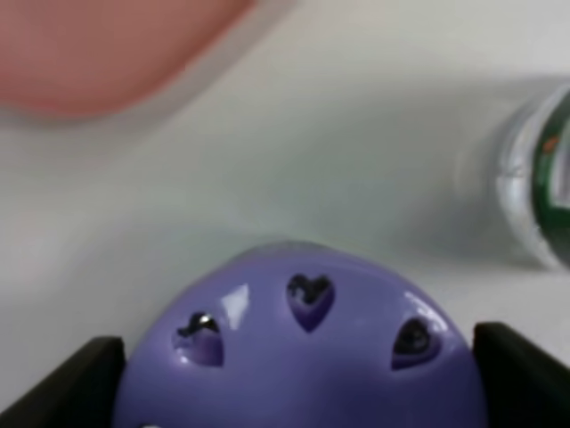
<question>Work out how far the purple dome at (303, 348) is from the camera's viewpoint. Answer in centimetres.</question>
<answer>9.3 cm.</answer>
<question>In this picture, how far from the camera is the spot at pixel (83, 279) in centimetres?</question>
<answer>14.3 cm.</answer>
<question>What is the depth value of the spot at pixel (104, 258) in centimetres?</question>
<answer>14.3 cm.</answer>
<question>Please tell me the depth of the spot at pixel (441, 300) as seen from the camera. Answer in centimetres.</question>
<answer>14.6 cm.</answer>
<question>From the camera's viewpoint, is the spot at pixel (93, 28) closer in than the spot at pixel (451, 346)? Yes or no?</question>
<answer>No.</answer>
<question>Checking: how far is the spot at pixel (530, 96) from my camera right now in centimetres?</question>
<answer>14.3 cm.</answer>
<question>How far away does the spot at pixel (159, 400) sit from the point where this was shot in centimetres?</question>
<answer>9.4 cm.</answer>
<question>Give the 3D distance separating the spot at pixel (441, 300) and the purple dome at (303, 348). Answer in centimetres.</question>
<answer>6.5 cm.</answer>
